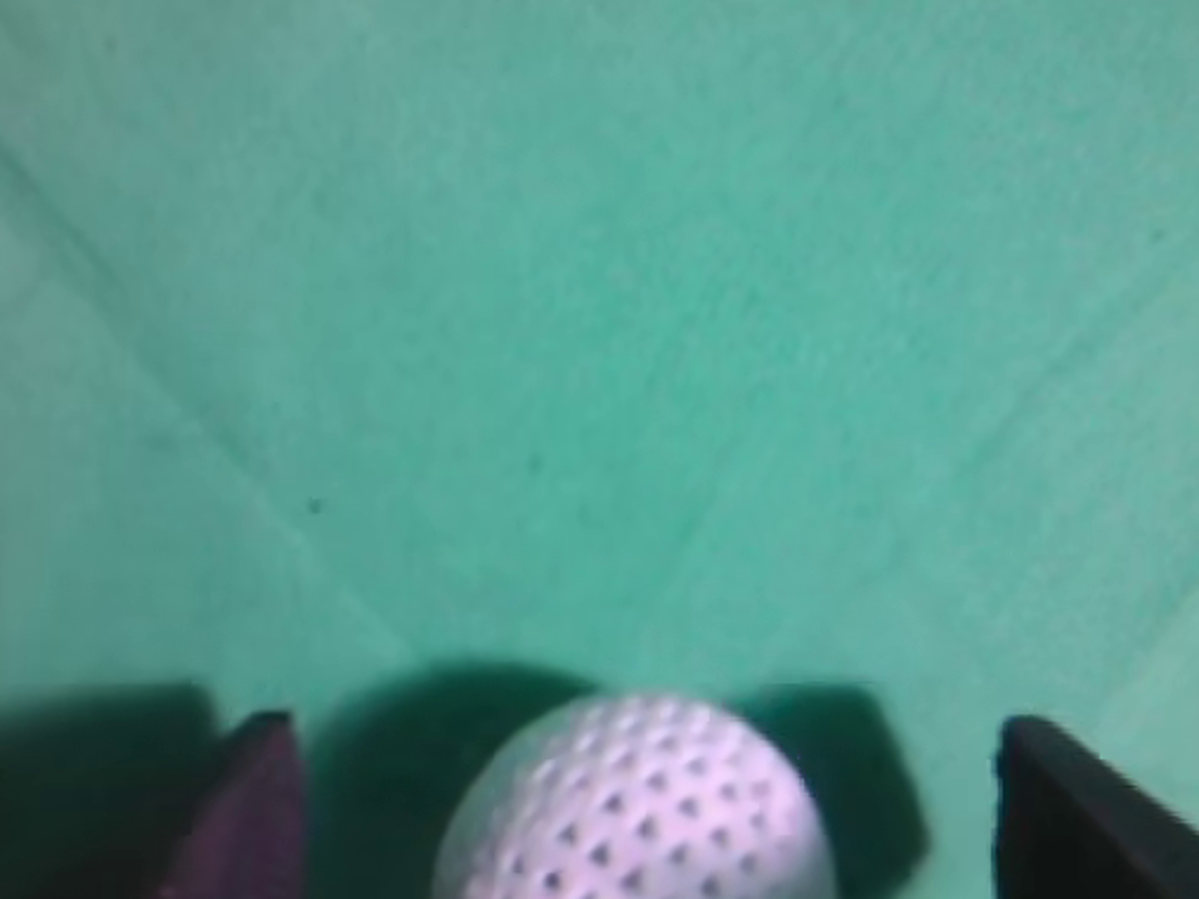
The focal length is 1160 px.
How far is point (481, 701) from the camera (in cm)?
15.2
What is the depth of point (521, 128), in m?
0.17
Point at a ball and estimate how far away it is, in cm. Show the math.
Pixel: (634, 885)
Endpoints: (433, 877), (833, 877)
Size in pixels = 833 - 433 = 400 px
True size ≈ 4.1 cm
Depth = focal length · true size / size in pixels = 1160 · 4.1 / 400 = 11.9 cm
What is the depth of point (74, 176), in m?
0.16
